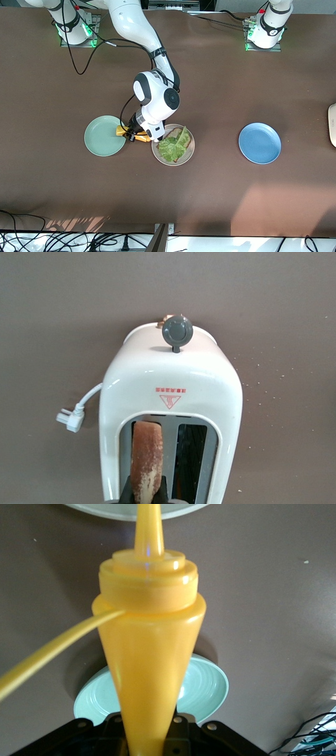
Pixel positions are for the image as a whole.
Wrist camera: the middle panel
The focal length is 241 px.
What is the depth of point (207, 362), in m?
0.192
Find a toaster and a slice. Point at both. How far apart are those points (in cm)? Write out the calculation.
Toaster: at (171, 386), depth ≈ 19.0 cm
Slice: at (146, 455), depth ≈ 14.7 cm
Offset across the image ≈ 4.7 cm
Depth offset = 19.0 − 14.7 = 4.3 cm
Distance = √(offset across the image² + depth offset²) = √(4.7² + 4.3²) = 6.4 cm
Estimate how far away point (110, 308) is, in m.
0.321
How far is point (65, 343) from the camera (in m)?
0.340
